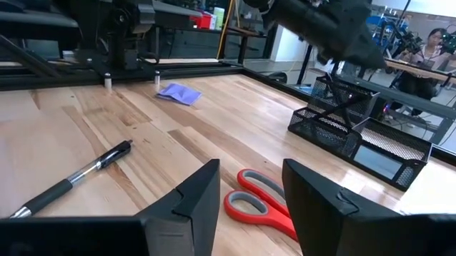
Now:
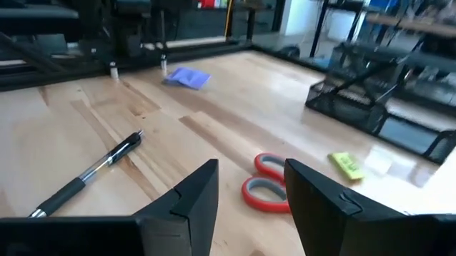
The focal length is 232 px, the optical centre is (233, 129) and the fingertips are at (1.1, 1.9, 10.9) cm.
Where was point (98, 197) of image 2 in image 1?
[85, 200]
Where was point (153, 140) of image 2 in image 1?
[142, 150]
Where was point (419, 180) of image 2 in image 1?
[387, 204]
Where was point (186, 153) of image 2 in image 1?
[173, 165]
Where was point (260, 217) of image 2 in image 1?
[239, 227]
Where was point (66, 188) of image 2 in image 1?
[53, 189]
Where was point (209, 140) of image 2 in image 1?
[196, 154]
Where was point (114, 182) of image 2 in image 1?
[102, 187]
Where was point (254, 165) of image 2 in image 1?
[237, 179]
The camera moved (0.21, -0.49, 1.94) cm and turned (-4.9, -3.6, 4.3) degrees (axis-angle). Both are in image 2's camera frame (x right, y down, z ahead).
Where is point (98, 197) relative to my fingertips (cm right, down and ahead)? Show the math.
In image 1: (85, 200)
Lens distortion: small
With the camera's turn undone = (85, 200) rotated by (4.9, 3.6, -4.3) degrees = (112, 186)
Shift in x = 112 - 98 = 14 px
Pixels from centre = 112 - 233 = -121 px
Depth = (focal length * move right - pixels from centre * move ahead) / shift = (232 * 0.21 - (-121) * 1.94) / 14 = (48.72 - (-234.74)) / 14 = 283.46 / 14 = 20.2 cm
Right of the camera: about -11.9 cm
Down from the camera: about 6.0 cm
Offset = (right, down, depth) - fingertips = (-11.9, 6.0, 20.2) - (1.1, 1.9, 10.9) = (-13.0, 4.1, 9.3) cm
Is that point where the fingertips would close? no
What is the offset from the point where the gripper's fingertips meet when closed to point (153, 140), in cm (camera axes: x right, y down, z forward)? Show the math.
In image 1: (142, 150)
Lens distortion: small
With the camera's turn undone = (142, 150) rotated by (4.9, 3.6, -4.3) degrees = (160, 136)
Shift in x = 160 - 153 = 7 px, too small to triangulate
Depth: about 28.7 cm
Right of the camera = (x - centre x) * depth / focal length = (153 - 233) * 28.7 / 232 = -9.9 cm
Down from the camera = (y - centre y) * depth / focal length = (140 - 129) * 28.7 / 232 = 1.4 cm
Offset = (right, down, depth) - fingertips = (-9.9, 1.4, 28.7) - (1.1, 1.9, 10.9) = (-11.0, -0.5, 17.8) cm
Is that point where the fingertips would close? no
